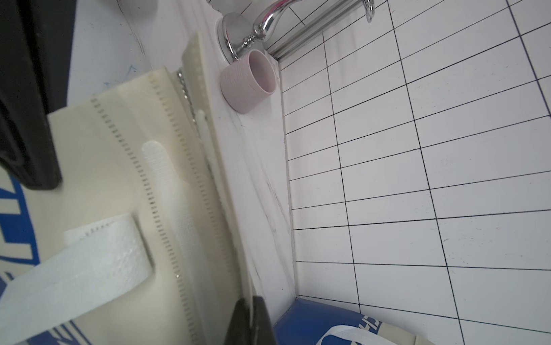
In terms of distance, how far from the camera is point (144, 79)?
0.254 ft

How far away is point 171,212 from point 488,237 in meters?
0.514

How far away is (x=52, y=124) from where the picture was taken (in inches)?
3.00

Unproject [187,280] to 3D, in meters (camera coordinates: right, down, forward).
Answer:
(-0.038, 0.043, 0.091)

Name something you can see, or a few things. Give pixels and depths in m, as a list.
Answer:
- white handle [75,270]: 0.083 m
- mug [249,84]: 0.446 m

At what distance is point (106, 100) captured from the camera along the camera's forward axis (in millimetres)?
79

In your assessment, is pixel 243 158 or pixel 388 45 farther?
pixel 388 45

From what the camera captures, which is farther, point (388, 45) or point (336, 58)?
point (336, 58)

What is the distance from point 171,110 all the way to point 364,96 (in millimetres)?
568

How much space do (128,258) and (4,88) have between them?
0.065 m

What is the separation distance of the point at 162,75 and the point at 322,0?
27.39 inches

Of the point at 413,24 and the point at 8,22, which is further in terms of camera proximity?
the point at 413,24

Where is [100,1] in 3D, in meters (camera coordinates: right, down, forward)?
(-0.285, -0.258, 0.343)

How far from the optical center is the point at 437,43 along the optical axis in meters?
0.501

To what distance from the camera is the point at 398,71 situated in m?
0.535

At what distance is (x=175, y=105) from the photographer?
0.079 metres

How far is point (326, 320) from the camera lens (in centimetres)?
45.2

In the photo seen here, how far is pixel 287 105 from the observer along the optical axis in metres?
0.710
